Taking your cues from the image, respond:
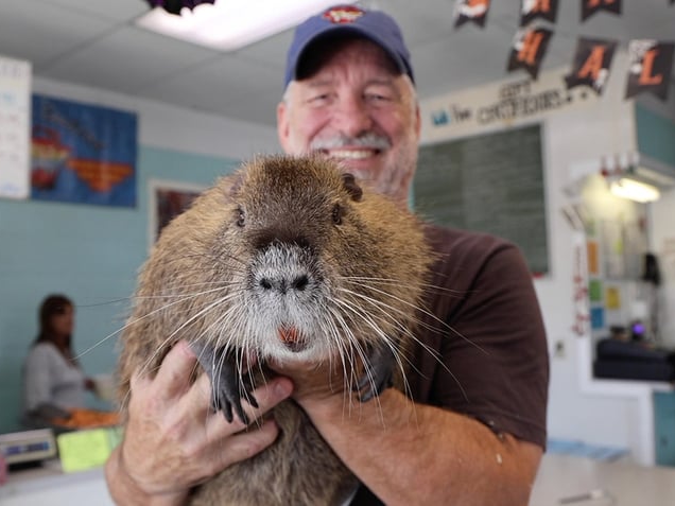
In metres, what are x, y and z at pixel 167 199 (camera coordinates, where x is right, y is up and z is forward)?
(-1.64, 0.51, 6.30)

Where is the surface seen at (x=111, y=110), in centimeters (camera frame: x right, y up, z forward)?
(-199, 126, 580)

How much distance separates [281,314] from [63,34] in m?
4.34

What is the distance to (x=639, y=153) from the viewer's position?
478 centimetres

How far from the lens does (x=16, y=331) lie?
16.9 feet

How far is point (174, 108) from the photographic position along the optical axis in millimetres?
6289

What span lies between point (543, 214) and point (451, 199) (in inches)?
34.3

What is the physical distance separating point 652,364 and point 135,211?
4.45 metres

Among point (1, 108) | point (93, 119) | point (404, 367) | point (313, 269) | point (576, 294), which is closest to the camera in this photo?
point (313, 269)

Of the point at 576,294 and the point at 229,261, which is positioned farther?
the point at 576,294

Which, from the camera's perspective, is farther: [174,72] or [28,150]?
[174,72]

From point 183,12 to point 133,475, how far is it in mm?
773

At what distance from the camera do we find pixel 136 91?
19.0ft

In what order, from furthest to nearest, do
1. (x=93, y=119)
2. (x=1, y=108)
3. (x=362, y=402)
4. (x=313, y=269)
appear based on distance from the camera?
(x=93, y=119)
(x=1, y=108)
(x=362, y=402)
(x=313, y=269)

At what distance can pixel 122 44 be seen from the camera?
463cm

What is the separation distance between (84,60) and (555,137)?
12.1ft

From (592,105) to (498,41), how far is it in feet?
3.17

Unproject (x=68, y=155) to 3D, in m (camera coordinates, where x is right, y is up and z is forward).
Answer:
(-2.27, 0.82, 5.52)

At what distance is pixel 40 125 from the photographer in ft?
17.5

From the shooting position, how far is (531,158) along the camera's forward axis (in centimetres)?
538

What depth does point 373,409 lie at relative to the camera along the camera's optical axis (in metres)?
1.00

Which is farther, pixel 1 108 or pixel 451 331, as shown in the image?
pixel 1 108

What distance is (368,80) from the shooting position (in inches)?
53.6
